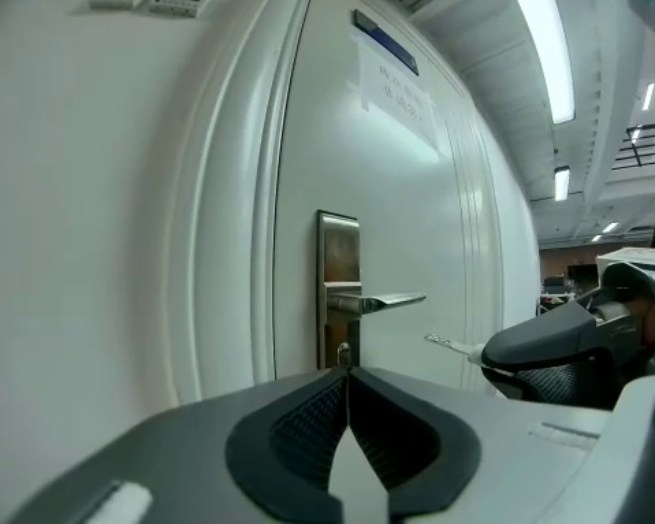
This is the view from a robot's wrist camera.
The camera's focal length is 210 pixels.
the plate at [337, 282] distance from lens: 0.280 m
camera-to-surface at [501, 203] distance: 0.952 m
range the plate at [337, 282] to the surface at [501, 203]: 1.261 m
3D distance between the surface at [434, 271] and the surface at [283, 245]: 0.352 m
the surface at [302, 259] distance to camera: 0.266 m
